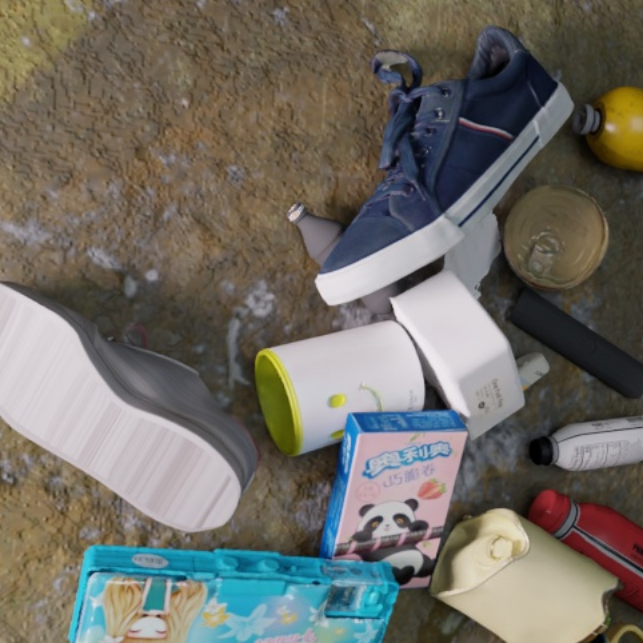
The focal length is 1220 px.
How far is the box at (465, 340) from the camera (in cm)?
96.1
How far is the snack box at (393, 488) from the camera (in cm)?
93.3
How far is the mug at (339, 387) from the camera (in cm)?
93.0
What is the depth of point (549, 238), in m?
0.995
